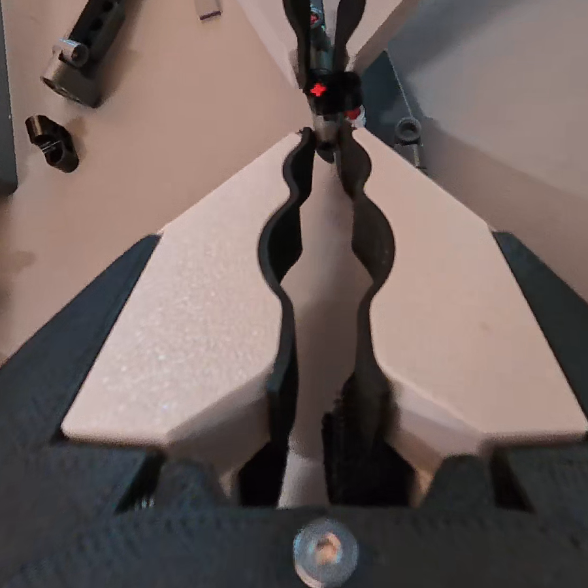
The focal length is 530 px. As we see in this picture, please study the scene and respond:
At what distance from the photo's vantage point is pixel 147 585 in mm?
54

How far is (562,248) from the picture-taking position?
151 millimetres

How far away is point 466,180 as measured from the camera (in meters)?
0.158

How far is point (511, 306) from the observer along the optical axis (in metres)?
0.080

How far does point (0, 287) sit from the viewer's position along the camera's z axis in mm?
187

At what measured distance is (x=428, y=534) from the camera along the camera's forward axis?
0.055 metres

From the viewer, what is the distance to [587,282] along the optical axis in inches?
5.90

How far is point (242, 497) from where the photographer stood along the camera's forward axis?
167 millimetres
